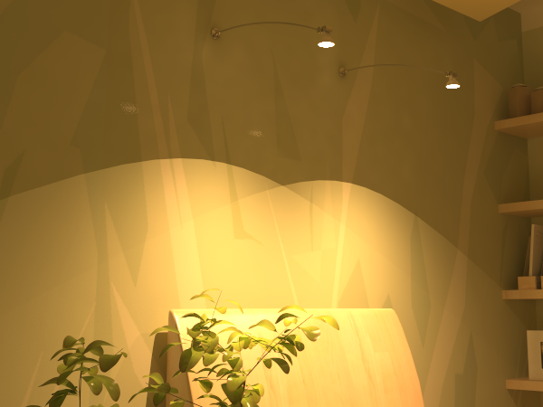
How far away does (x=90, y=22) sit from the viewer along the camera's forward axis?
2.34m

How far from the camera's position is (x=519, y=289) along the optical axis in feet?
11.9

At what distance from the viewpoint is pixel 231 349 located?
80.6 inches

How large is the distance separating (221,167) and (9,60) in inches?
29.5

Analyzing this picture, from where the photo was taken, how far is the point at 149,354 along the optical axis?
237 cm

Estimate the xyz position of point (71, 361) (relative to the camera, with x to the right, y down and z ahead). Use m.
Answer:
(-0.41, 0.32, 1.69)

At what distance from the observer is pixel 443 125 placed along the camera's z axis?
349cm

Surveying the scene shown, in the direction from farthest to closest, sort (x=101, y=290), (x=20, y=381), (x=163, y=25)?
1. (x=163, y=25)
2. (x=101, y=290)
3. (x=20, y=381)

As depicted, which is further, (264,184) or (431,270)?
(431,270)

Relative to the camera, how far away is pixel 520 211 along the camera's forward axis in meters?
3.65

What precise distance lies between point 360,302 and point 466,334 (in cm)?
70

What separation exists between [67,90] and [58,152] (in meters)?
0.18

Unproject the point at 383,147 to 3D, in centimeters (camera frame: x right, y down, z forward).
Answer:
(45, -22, 319)

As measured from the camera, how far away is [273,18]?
2.84 m

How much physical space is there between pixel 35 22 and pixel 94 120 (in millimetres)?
312

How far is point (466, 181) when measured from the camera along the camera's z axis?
3566 millimetres

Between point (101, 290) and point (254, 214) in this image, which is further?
point (254, 214)

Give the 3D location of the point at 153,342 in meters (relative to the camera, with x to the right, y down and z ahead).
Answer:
(-0.34, 0.40, 2.38)

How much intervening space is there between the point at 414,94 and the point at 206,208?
1242 millimetres

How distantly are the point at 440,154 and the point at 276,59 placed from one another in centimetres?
99

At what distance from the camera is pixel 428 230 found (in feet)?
11.0

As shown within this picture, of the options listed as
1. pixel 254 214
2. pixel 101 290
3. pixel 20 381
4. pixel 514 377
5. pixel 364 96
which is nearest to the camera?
pixel 20 381

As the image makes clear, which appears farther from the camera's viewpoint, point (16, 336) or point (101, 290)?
point (101, 290)
